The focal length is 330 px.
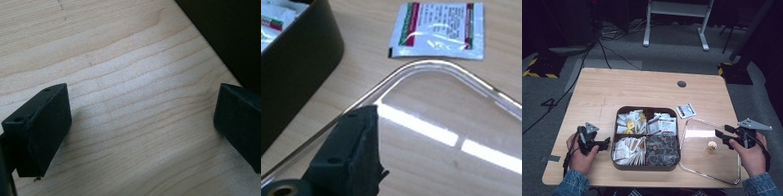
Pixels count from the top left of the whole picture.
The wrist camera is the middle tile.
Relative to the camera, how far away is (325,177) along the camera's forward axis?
72 millimetres

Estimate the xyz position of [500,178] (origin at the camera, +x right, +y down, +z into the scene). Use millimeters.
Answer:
(71, 53, 207)

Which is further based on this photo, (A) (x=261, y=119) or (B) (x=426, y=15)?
(B) (x=426, y=15)

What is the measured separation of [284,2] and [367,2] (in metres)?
0.080

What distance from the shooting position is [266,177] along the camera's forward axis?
239mm

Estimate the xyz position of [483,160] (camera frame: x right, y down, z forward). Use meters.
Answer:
(0.063, 0.043, 0.216)

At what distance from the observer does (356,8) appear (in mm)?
342

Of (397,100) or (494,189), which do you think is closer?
(494,189)

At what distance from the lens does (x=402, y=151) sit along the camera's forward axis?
23.2cm

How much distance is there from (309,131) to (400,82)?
0.264ft

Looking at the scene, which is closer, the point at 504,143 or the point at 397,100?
the point at 504,143

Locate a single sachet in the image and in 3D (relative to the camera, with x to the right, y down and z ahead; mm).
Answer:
(439, 30), at (44, -61, 296)

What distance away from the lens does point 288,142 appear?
254 mm

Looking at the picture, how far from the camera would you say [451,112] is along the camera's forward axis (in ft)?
0.802

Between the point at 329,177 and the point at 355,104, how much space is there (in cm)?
19.4

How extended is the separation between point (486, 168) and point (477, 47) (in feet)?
0.369

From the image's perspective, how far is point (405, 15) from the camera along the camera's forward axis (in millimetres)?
317

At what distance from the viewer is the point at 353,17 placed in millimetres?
333
